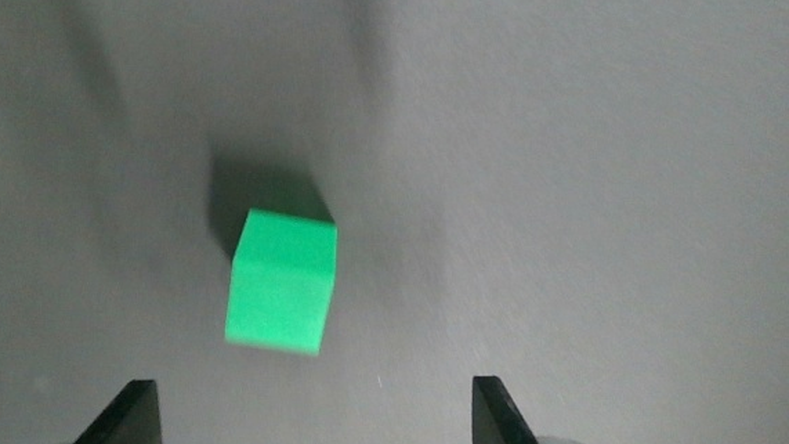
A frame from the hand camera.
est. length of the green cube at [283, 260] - 4.8 centimetres
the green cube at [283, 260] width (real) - 3.4 centimetres
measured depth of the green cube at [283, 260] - 18.2 centimetres
